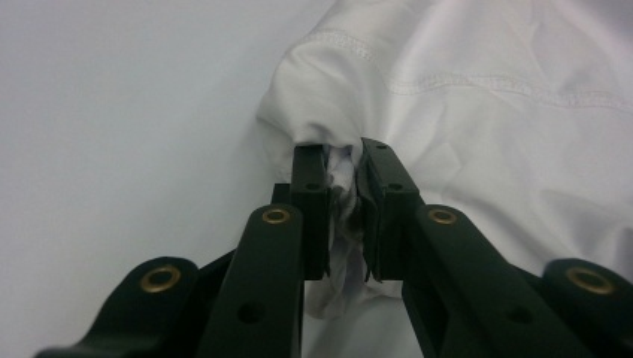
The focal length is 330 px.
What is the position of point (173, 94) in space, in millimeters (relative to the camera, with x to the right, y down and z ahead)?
(-58, -34, 130)

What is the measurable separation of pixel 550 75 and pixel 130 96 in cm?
16.8

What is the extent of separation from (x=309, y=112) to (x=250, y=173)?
3.3cm

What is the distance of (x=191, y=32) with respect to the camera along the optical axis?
0.469ft

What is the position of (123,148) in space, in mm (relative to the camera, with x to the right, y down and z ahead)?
(-73, -12, 121)

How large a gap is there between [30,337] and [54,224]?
1.38 inches

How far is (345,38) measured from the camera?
0.115m

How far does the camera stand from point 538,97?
123 mm

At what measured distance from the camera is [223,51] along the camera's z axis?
0.139 metres

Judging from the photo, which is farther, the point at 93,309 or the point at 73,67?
the point at 73,67

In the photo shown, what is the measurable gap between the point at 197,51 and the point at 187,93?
0.022 meters

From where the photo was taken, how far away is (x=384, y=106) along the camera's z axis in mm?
115

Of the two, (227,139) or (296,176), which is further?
(227,139)

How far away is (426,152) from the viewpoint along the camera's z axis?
108 mm

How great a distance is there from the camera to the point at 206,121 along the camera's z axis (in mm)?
125

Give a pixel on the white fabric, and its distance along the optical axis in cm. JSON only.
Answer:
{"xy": [339, 160], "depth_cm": 9.7}

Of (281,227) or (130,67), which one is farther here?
(130,67)

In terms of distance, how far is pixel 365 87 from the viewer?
111 millimetres
